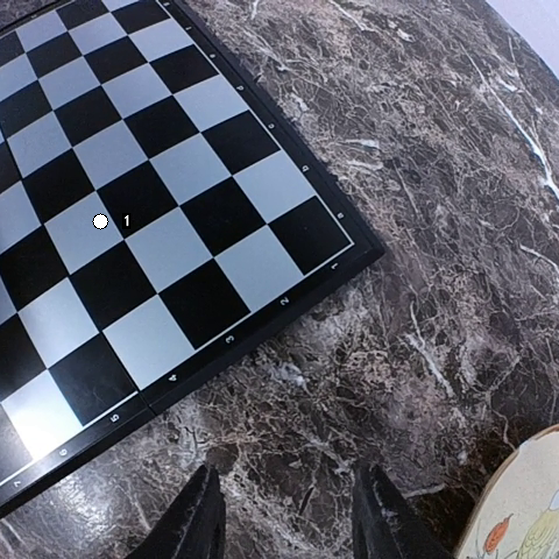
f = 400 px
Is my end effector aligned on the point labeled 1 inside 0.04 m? no
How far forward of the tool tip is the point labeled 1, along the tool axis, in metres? 0.112
